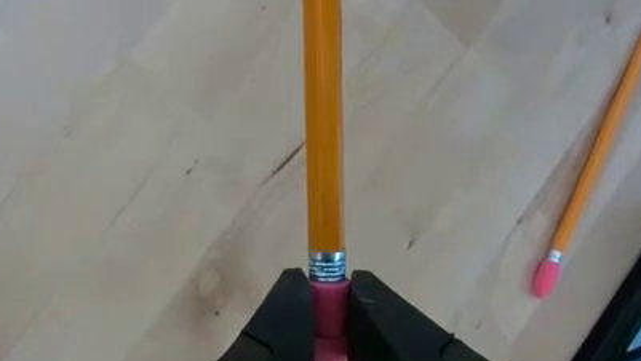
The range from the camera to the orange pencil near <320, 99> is 0.10 m.
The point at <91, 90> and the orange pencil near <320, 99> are 0.20 m apart.
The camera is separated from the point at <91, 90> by 0.26 m.
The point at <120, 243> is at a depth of 0.26 m.
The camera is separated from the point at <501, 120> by 0.33 m.
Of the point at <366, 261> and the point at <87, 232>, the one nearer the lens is the point at <87, 232>.
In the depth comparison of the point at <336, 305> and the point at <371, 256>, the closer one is the point at <336, 305>.
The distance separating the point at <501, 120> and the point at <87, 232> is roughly 0.25 m.
